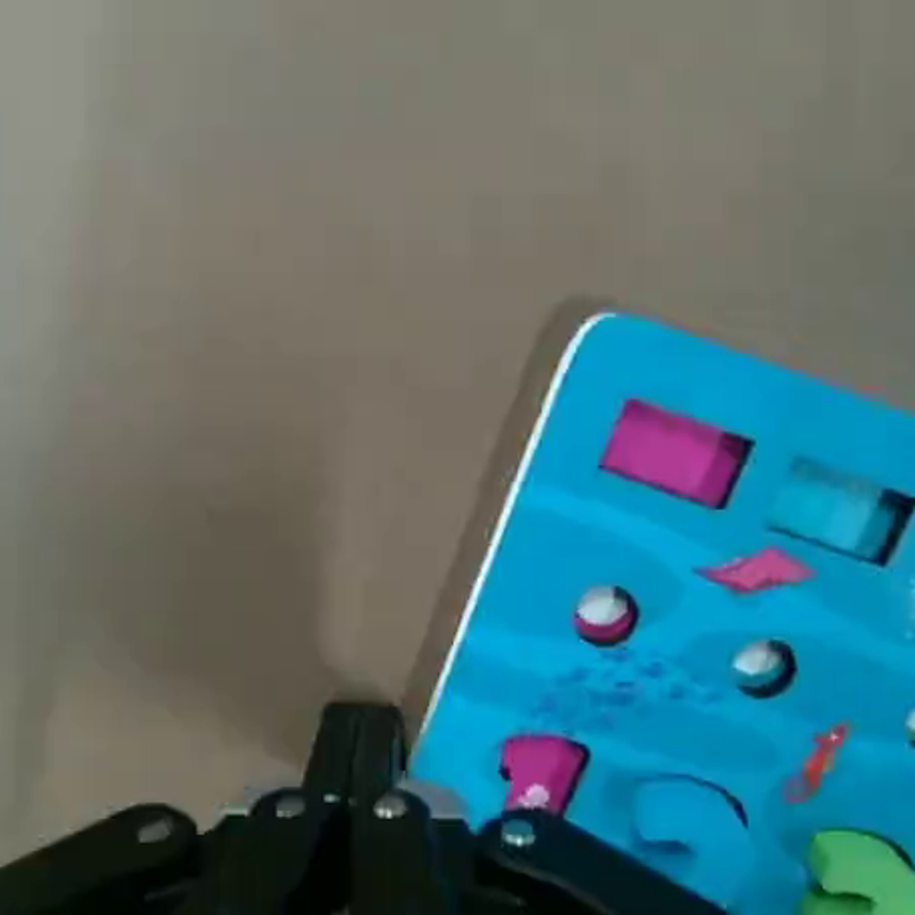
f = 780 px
Query: The pink block at pixel column 683, row 456 — how wide is it in reality (millimeters)?
Result: about 14mm
Query: Give the depth of the pink block at pixel column 683, row 456 relative to the camera. I need it in millimeters.
Result: about 147mm
Query: How long is it, the pink block at pixel column 683, row 456 (millimeters)?
Result: about 25mm
